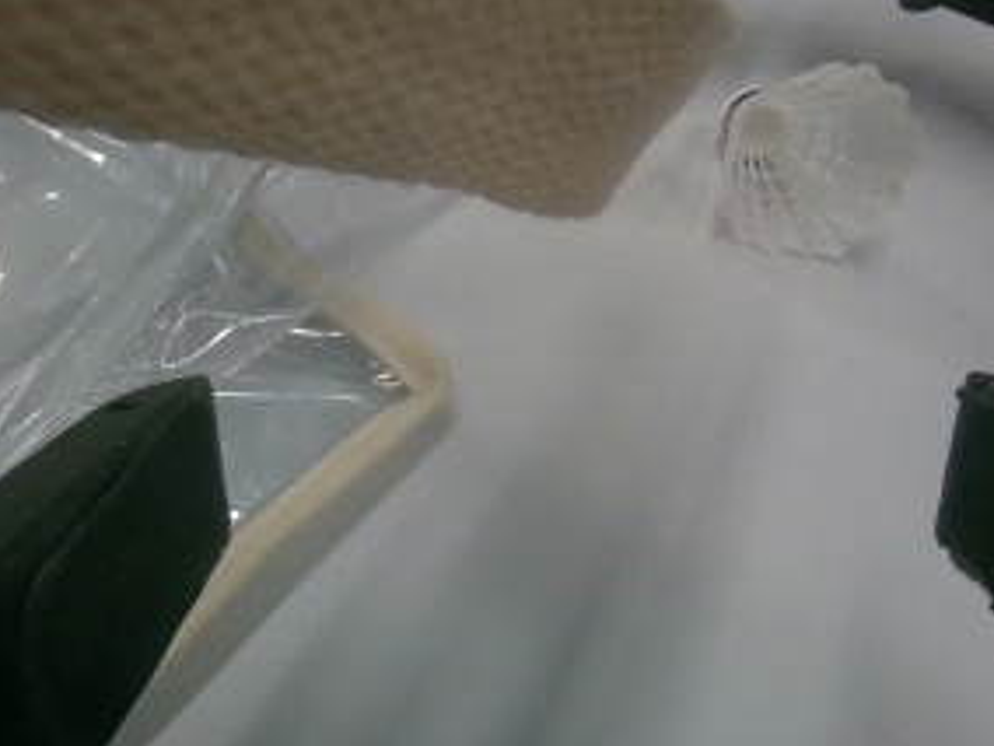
The shuttlecock @ 813,155 width? No need to be exact. Answer: 3 in
the depth at the shuttlecock @ 813,155? No need to be exact. Answer: 11 in
